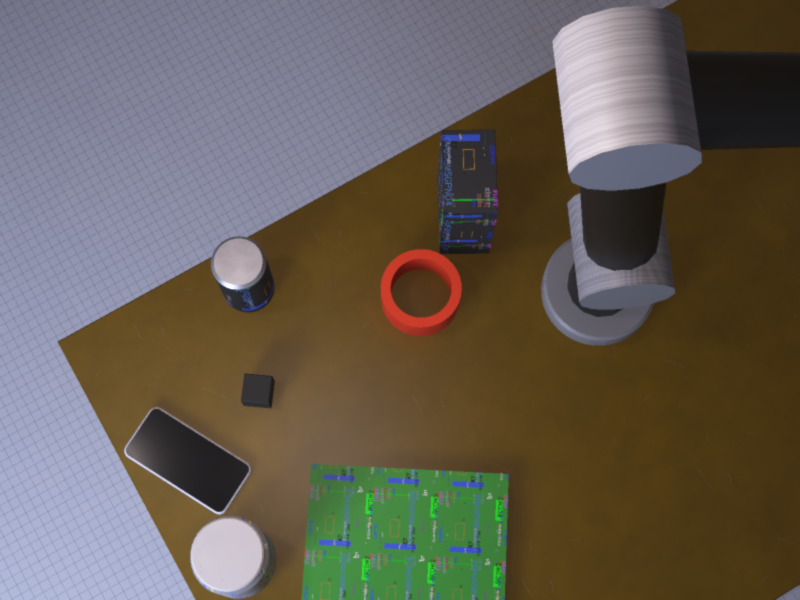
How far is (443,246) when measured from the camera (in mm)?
1698

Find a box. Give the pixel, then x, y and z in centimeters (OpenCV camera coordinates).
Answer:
(467, 191), at (7.9, -12.7, 157.4)

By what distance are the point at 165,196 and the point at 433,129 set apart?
50.7cm

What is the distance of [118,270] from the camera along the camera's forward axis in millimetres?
2426

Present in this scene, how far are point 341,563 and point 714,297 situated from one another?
1.896 ft

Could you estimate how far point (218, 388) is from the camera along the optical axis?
1688mm

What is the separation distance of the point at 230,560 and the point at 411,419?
30.0 centimetres

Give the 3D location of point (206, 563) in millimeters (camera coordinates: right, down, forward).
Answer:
(-217, 295, 1511)

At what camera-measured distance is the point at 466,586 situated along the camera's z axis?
1.614 m

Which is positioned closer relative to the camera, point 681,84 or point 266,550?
point 681,84

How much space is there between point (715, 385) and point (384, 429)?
1.373ft

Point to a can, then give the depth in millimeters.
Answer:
[243, 274], 1599 millimeters

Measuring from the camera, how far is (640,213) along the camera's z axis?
4.194 ft

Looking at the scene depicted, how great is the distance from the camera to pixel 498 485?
5.395 feet

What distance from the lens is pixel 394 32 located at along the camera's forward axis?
2544mm

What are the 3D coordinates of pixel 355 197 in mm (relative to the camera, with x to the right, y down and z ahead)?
(-58, -133, 1751)

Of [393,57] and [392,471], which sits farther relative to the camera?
[393,57]

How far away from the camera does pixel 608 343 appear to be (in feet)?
5.546

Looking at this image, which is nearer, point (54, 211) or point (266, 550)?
point (266, 550)
